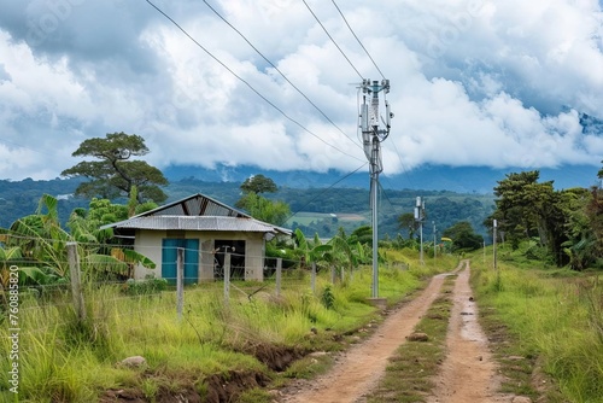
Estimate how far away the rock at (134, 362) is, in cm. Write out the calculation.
Edge pixels: (120, 362), (146, 361)
Physical span ~ 30.6 cm
Span in the image = sqrt((146 - 120)**2 + (362 - 361)**2) = 26 px
Focal length ~ 660 px
Depth = focal length * physical span / span in the image = 660 * 30.6 / 26 = 776.8 cm
